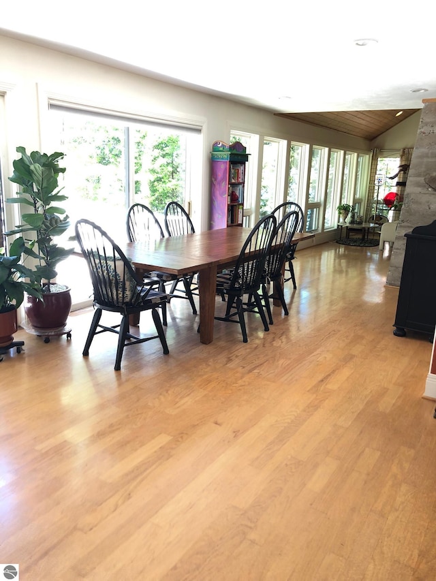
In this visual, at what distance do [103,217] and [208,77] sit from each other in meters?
1.73

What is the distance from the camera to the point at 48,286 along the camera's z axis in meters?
3.71

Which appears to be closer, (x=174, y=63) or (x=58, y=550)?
(x=58, y=550)

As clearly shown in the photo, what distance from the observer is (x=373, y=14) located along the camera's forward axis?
2.69 metres

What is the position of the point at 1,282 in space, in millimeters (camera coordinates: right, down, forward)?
(-1434, -54, 3102)

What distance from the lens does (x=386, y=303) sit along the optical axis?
5094mm

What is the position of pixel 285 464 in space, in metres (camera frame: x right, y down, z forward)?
(0.32, 0.83, 2.23)

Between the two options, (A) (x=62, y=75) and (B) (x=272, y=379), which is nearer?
(B) (x=272, y=379)

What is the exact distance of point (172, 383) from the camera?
3.02m

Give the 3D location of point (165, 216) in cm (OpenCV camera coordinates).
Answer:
(-54, -75, 477)

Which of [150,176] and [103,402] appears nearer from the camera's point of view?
[103,402]

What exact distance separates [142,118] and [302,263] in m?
3.46

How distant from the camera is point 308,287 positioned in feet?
18.7

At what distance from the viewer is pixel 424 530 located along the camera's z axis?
1.84m

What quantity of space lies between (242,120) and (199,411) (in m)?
4.83

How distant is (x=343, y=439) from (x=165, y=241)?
2428mm

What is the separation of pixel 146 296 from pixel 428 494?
6.76 feet

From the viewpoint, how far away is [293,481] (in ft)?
6.93

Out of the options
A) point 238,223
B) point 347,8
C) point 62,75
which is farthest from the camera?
point 238,223

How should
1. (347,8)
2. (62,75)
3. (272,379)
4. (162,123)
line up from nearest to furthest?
(347,8) < (272,379) < (62,75) < (162,123)

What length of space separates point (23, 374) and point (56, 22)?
230 cm

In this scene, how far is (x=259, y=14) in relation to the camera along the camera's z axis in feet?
9.08

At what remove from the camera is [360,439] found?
2.46m
